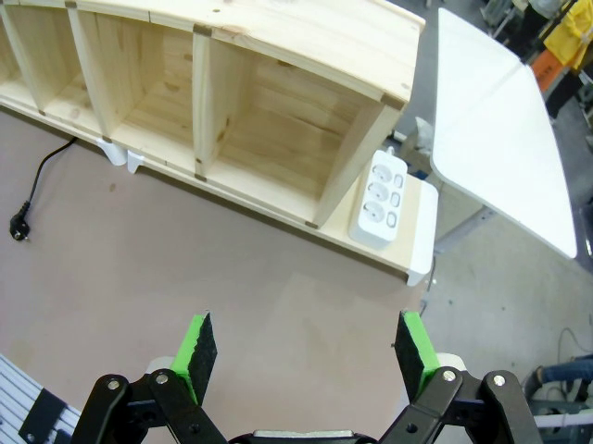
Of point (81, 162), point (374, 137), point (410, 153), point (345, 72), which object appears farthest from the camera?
point (410, 153)

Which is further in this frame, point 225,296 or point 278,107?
point 278,107

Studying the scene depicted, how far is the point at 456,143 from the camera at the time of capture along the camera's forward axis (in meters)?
0.81

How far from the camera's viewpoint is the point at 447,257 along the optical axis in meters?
1.74

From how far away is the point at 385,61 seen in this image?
29.6 cm

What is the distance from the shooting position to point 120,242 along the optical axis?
49.3 cm

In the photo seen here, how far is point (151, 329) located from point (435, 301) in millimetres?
1486

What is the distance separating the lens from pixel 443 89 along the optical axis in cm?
91.5

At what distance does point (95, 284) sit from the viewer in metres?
0.46

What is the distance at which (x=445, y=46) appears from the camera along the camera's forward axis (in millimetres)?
1069

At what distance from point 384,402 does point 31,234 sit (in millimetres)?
665

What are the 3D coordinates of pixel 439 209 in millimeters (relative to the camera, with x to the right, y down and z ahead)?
(845, -115, 1870)

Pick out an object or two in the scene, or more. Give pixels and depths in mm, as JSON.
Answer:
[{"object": "plug", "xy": [18, 228], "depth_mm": 428}]

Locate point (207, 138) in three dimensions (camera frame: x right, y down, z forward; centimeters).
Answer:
(-12.1, -12.2, 43.1)

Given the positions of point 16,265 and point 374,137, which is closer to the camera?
point 374,137

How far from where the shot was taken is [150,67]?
1.669 ft

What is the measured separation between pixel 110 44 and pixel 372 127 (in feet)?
1.25

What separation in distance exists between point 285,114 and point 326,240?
0.24 metres
